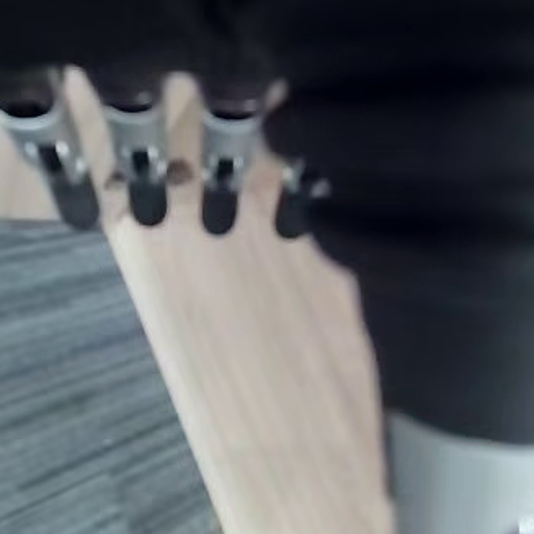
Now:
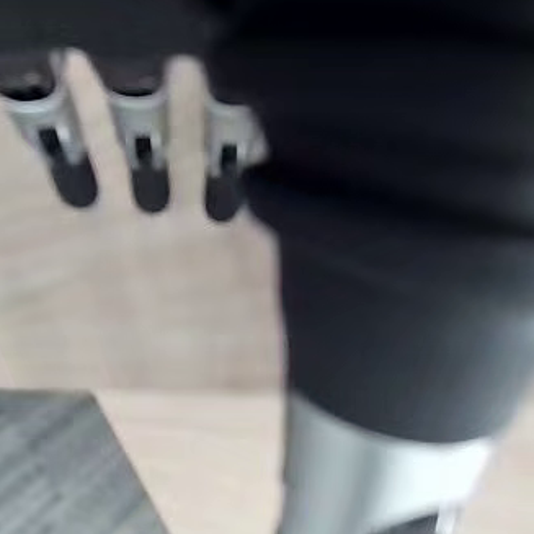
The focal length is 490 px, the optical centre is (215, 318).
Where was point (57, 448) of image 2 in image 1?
out of view
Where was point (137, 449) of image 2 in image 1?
out of view
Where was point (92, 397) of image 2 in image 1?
out of view
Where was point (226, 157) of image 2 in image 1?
on the gripper
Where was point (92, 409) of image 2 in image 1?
out of view
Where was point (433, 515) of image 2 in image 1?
on the gripper
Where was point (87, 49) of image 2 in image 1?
on the gripper
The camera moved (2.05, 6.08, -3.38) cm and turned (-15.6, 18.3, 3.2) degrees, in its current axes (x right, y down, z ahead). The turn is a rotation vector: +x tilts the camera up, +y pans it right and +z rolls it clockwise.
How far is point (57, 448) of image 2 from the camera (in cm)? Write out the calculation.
Same point in image 1: out of view, so can't triangulate
Estimated depth ≈ 66.6 cm
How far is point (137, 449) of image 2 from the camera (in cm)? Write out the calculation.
Same point in image 1: out of view, so can't triangulate
Estimated depth ≈ 70.8 cm
